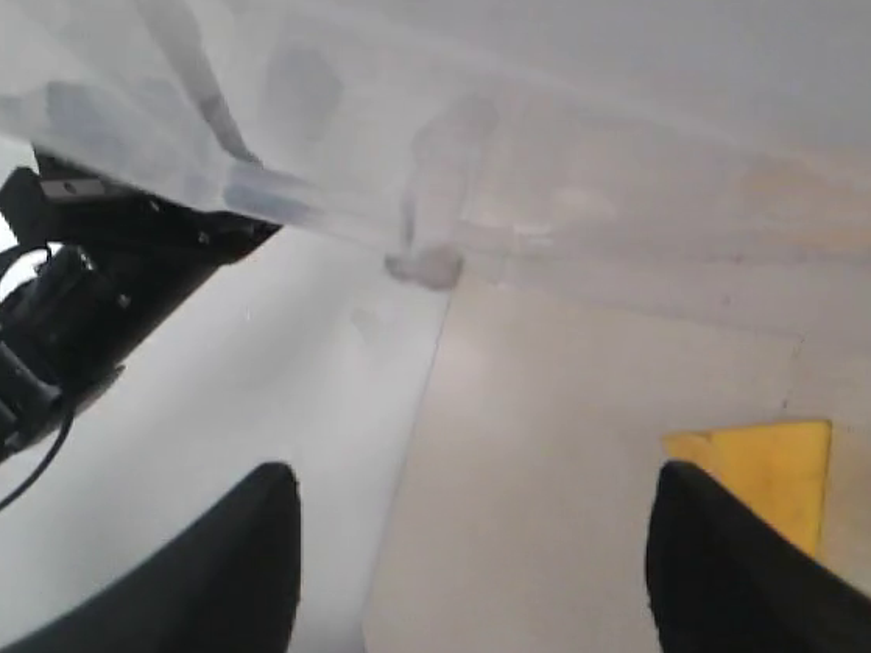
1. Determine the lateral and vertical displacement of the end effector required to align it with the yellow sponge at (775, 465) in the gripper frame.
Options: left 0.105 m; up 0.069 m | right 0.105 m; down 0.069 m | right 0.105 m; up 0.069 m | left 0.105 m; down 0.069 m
right 0.105 m; down 0.069 m
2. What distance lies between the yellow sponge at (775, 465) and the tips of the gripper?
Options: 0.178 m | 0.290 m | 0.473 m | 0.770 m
0.178 m
